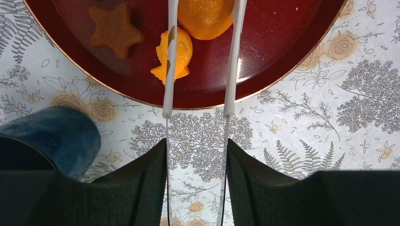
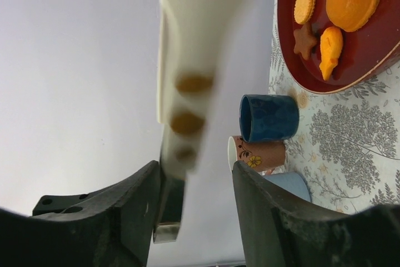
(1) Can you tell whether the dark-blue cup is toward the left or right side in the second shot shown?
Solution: right
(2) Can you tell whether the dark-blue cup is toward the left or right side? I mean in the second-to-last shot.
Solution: left
